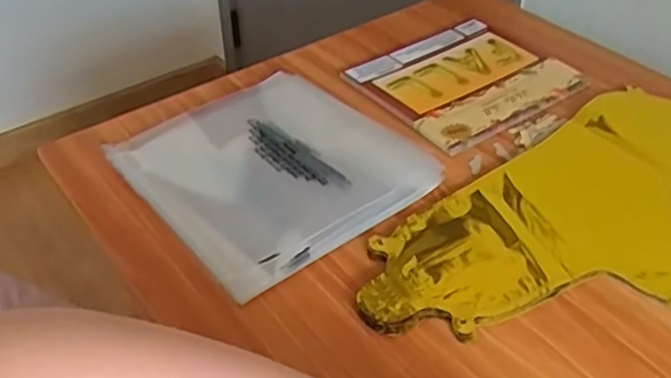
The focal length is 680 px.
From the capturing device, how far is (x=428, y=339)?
45.7 cm

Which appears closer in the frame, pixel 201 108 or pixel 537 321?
pixel 537 321

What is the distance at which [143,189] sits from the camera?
56.7 cm

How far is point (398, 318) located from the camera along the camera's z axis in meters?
0.464

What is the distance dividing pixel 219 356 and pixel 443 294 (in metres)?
0.197

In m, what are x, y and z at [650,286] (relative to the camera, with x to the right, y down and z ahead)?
(0.223, 0.069, 0.485)

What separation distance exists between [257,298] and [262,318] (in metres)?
0.014

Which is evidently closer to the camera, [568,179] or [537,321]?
[537,321]

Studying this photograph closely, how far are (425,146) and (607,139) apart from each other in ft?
0.534

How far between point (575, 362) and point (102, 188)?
0.386 meters

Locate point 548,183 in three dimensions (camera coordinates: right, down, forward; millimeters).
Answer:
(175, -4, 564)

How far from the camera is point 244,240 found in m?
0.512

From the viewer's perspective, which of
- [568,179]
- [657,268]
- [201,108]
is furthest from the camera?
[201,108]

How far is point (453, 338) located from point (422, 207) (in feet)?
0.416

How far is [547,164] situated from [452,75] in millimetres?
155

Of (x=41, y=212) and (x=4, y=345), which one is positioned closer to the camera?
(x=4, y=345)

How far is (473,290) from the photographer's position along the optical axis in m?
0.480

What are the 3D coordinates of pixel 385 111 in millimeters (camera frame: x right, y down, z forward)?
(46, -72, 632)

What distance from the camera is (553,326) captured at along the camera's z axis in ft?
1.506

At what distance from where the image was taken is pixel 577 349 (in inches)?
17.53

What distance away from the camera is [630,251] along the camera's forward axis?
50.5 centimetres

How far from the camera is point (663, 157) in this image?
582 mm

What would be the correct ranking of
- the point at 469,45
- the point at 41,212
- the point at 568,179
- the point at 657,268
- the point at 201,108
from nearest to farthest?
the point at 657,268 < the point at 568,179 < the point at 201,108 < the point at 469,45 < the point at 41,212
